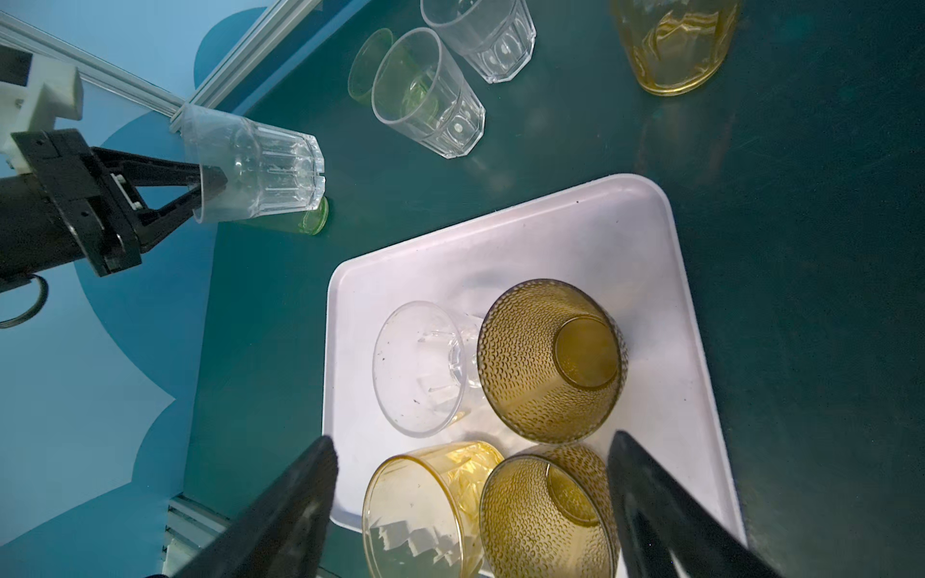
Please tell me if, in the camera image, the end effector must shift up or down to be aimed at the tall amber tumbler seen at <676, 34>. Up.
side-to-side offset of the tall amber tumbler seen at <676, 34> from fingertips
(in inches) Right: 5.1 in.
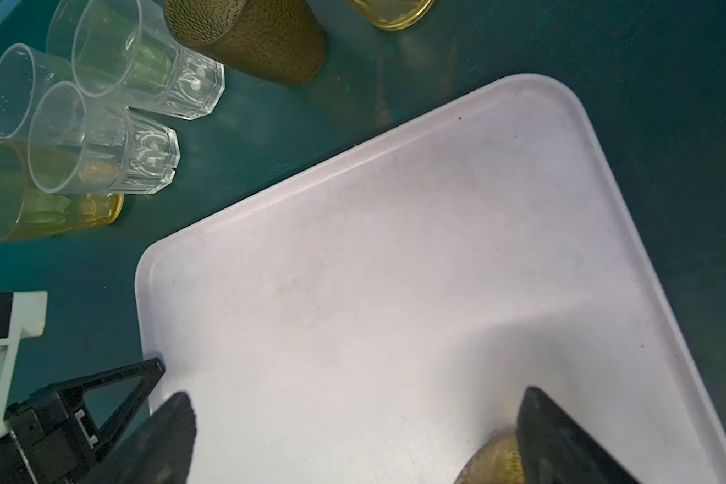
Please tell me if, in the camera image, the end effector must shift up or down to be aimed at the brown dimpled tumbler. Up.
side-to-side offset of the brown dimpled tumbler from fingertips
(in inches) Left: 2.5 in.
